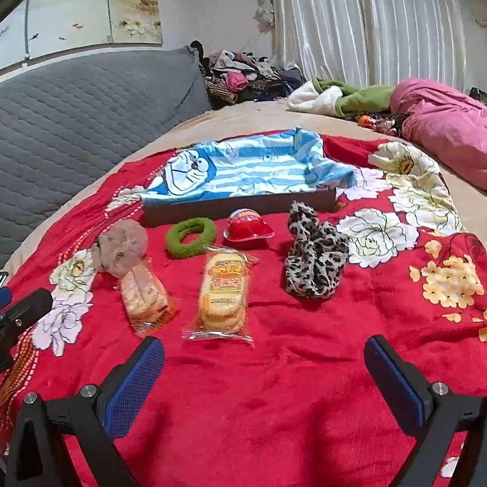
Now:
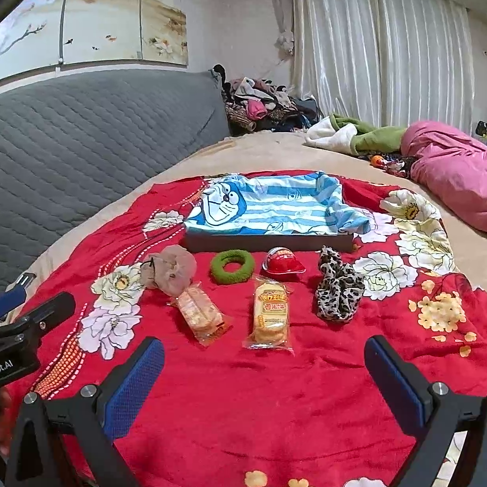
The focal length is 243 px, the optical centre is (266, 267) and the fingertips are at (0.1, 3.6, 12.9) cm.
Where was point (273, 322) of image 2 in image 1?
[222, 303]
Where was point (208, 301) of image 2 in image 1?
[149, 280]
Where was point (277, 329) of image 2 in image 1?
[226, 313]
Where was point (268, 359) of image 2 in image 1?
[219, 352]
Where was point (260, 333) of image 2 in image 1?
[206, 319]
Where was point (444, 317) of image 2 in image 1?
[456, 288]
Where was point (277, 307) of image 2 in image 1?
[229, 282]
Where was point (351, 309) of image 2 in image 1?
[330, 281]
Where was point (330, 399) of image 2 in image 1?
[301, 408]
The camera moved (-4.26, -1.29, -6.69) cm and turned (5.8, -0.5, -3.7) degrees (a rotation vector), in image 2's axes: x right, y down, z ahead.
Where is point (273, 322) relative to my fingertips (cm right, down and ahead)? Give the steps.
In image 1: (222, 303)
Lens distortion: small
With the camera's turn undone = (222, 303) rotated by (-5.8, 0.5, 3.7) degrees = (220, 326)
Shift in x = 220 − 273 = -53 px
Pixels from centre = 220 − 266 = -46 px
Depth = (focal length × move right − pixels from centre × move ahead) / shift = (243 × (-4.26) − (-46) × (-6.69)) / (-53) = (-1035.18 − 307.74) / (-53) = -1342.92 / (-53) = 25.3 cm
Right of the camera = (x − centre x) × depth / focal length = (273 − 266) × 25.3 / 243 = 0.7 cm
Down from the camera = (y − centre y) × depth / focal length = (322 − 267) × 25.3 / 243 = 5.7 cm
Offset = (right, down, depth) − fingertips = (0.7, 5.7, 25.3) − (0.1, 3.6, 12.9) = (0.6, 2.1, 12.4) cm
Would closing now pinch that exact spot? no
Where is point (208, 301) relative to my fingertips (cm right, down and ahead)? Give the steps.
In image 1: (149, 280)
Lens distortion: too large to triangulate
Estimated depth ≈ 28.0 cm
Right of the camera ≈ -6.9 cm
Down from the camera ≈ 4.0 cm
Offset = (right, down, depth) − fingertips = (-6.9, 4.0, 28.0) − (0.1, 3.6, 12.9) = (-7.0, 0.4, 15.1) cm
Would closing now pinch that exact spot? no
